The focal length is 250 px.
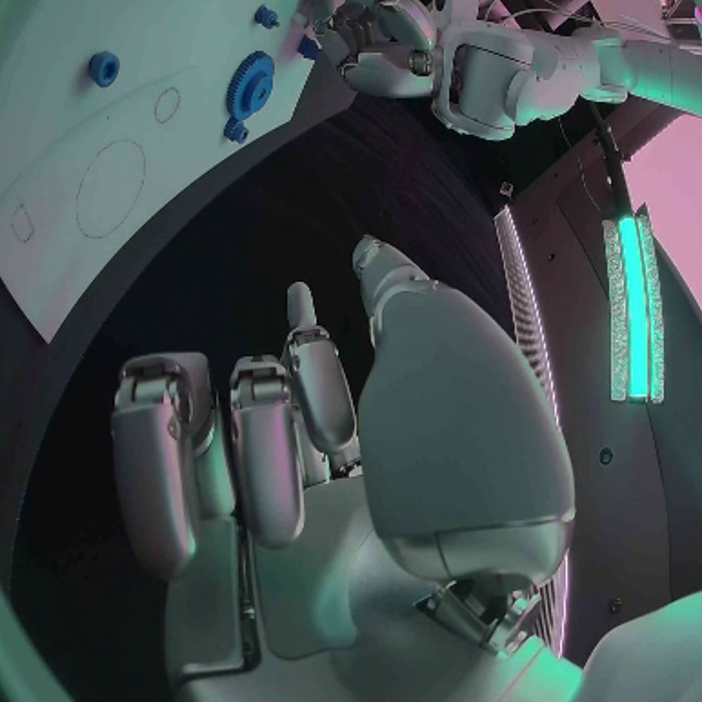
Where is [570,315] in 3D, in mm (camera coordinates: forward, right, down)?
(1241, 1482, -173)

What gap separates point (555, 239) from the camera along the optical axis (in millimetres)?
1547

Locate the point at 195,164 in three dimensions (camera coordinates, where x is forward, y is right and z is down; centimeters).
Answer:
(19.5, -16.3, -14.9)

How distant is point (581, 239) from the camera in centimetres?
130.4

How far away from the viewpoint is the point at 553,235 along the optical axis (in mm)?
1578

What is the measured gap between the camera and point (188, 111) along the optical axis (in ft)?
0.455

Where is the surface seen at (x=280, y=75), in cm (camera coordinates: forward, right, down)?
(21.6, -9.2, -26.3)

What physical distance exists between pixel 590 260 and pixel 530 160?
1.455 metres

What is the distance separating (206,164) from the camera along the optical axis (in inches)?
8.39

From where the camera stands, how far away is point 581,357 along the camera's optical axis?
1084mm

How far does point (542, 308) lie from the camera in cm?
147.0

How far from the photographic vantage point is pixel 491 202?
2.315 meters

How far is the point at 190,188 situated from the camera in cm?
23.7

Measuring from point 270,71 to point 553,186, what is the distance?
2.886 metres

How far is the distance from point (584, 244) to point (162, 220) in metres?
2.306
